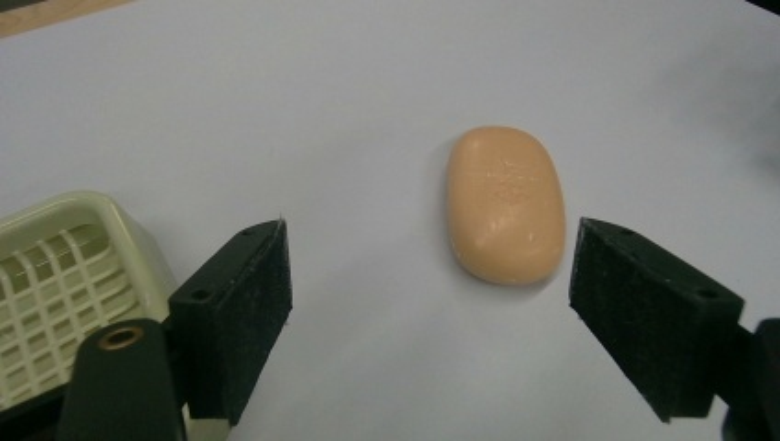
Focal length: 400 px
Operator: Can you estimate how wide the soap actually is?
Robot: 0.055 m
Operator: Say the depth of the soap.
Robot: 0.189 m
